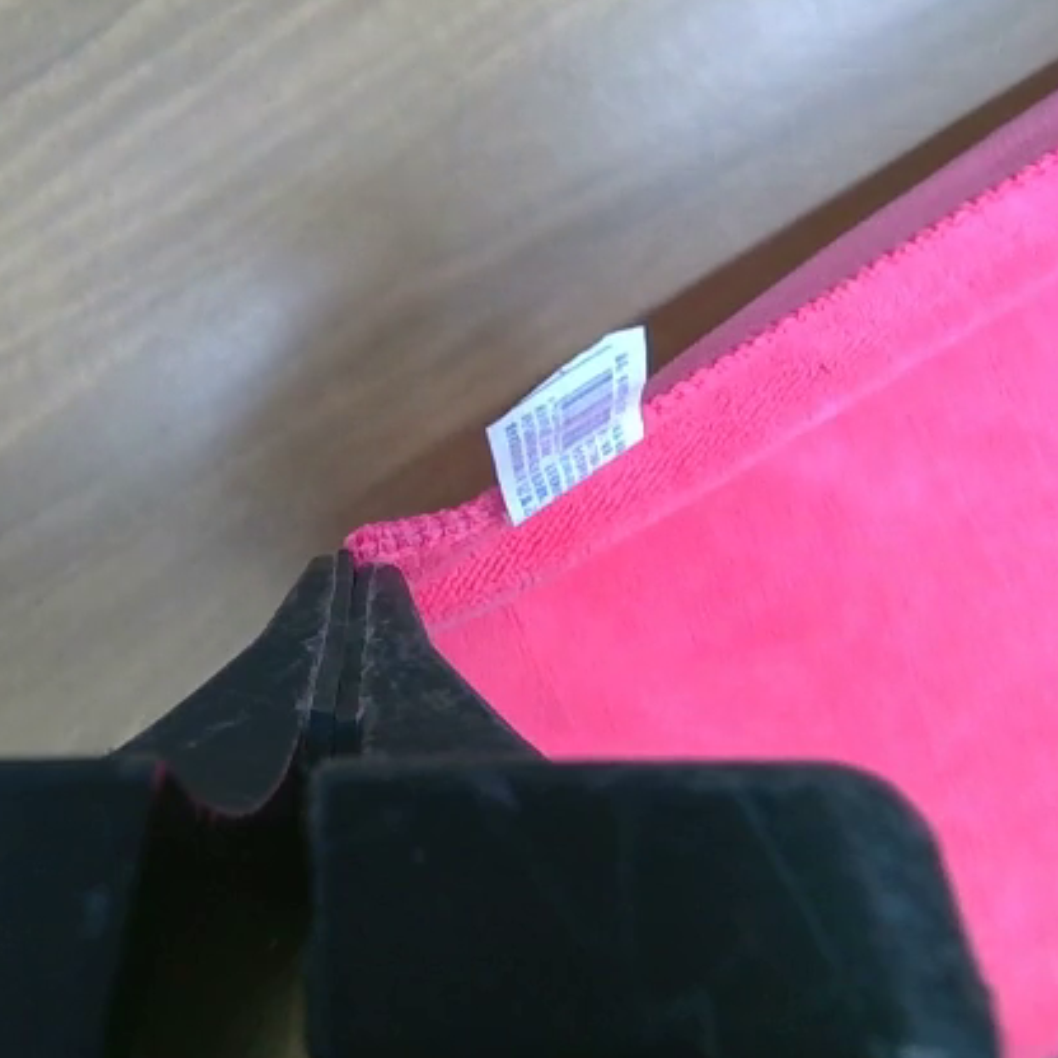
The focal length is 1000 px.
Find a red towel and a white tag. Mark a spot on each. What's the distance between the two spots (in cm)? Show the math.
Red towel: at (893, 542), depth ~ 23.5 cm
White tag: at (578, 418), depth ~ 21.8 cm
Gap across the image ~ 8.3 cm
Depth gap = 23.5 - 21.8 = 1.7 cm
Total distance = sqrt(gap across the image**2 + depth gap**2) = sqrt(8.3**2 + 1.7**2) = 8.5 cm
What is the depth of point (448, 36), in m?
0.215
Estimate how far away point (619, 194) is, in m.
0.223
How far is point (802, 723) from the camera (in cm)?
24.3
